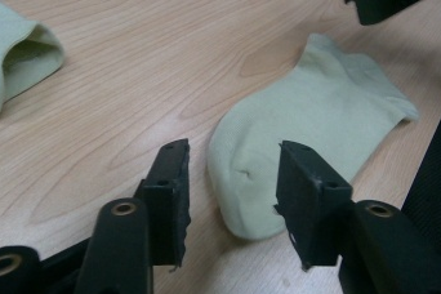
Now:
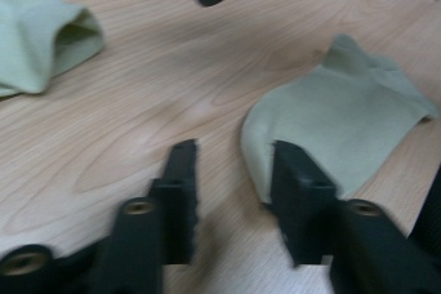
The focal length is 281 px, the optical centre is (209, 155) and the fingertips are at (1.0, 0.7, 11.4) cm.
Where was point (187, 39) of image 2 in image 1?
[156, 47]
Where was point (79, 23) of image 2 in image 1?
[36, 39]
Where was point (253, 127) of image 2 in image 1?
[220, 142]
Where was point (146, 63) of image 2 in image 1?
[111, 77]
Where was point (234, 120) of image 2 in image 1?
[202, 134]
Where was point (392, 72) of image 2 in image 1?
[371, 72]
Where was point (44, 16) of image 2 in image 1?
out of view
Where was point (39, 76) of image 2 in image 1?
out of view
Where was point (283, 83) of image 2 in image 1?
[256, 89]
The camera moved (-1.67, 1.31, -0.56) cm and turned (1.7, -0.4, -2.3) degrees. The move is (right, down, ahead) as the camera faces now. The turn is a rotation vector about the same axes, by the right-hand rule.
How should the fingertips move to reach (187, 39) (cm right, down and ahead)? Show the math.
Match in image 1: (156, 47)
Lens distortion: small
Without the rotation = (156, 47) rotated by (-1.7, 0.4, 2.3) degrees = (163, 55)
Disparity in x = 163 − 187 = -24 px
Pixels from centre = 163 − 209 = -46 px
Depth = (focal length × move right − pixels from centre × move ahead) ÷ disparity = (281 × (-1.67) − (-46) × (-0.56)) ÷ (-24) = (-469.27 − 25.76) ÷ (-24) = -495.03 ÷ (-24) = 20.6 cm
Right of the camera = (x − centre x) × depth ÷ focal length = (187 − 209) × 20.6 ÷ 281 = -1.6 cm
Down from the camera = (y − centre y) × depth ÷ focal length = (39 − 155) × 20.6 ÷ 281 = -8.5 cm
Offset = (right, down, depth) − fingertips = (-1.6, -8.5, 20.6) − (1.0, 0.7, 11.4) = (-2.6, -9.2, 9.2) cm
Between the fingers? no
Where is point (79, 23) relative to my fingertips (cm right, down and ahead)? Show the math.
Match in image 1: (36, 39)
Lens distortion: small
Without the rotation = (36, 39) rotated by (-1.7, 0.4, 2.3) degrees = (45, 42)
Disparity in x = 45 − 79 = -34 px
Pixels from centre = 45 − 209 = -164 px
Depth = (focal length × move right − pixels from centre × move ahead) ÷ disparity = (281 × (-1.67) − (-164) × (-0.56)) ÷ (-34) = (-469.27 − 91.84) ÷ (-34) = -561.11 ÷ (-34) = 16.5 cm
Right of the camera = (x − centre x) × depth ÷ focal length = (79 − 209) × 16.5 ÷ 281 = -7.6 cm
Down from the camera = (y − centre y) × depth ÷ focal length = (23 − 155) × 16.5 ÷ 281 = -7.8 cm
Offset = (right, down, depth) − fingertips = (-7.6, -7.8, 16.5) − (1.0, 0.7, 11.4) = (-8.6, -8.5, 5.1) cm
Between the fingers? no
